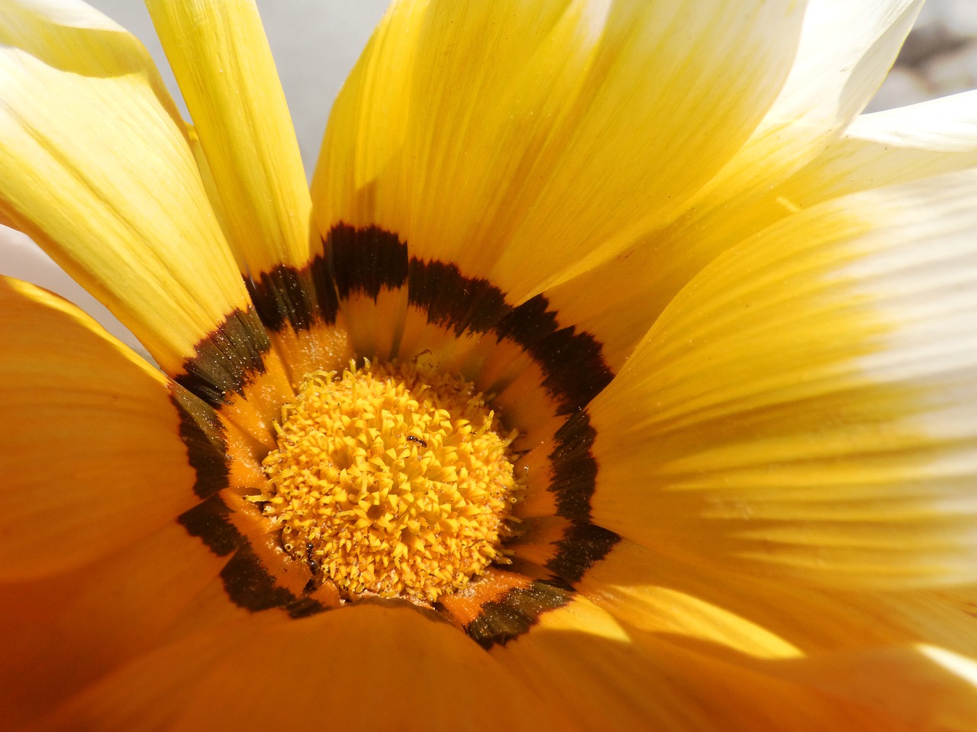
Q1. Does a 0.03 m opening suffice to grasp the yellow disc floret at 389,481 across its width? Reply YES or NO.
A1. YES.

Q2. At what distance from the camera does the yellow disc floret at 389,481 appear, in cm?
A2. 7.5

